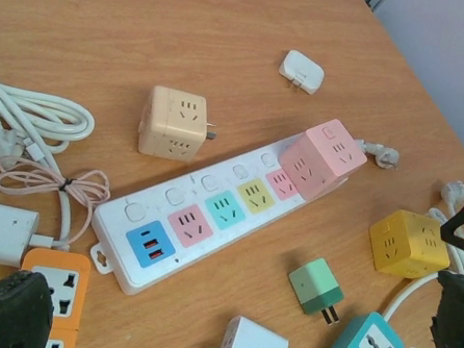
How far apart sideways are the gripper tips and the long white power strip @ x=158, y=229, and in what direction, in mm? left 73 mm
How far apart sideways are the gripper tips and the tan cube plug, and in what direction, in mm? left 67 mm
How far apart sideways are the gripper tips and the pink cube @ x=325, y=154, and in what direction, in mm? right 85 mm
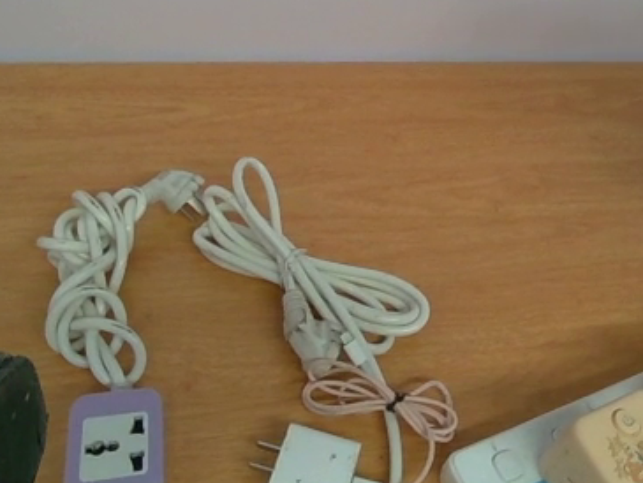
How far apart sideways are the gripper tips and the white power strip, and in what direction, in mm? right 68 mm
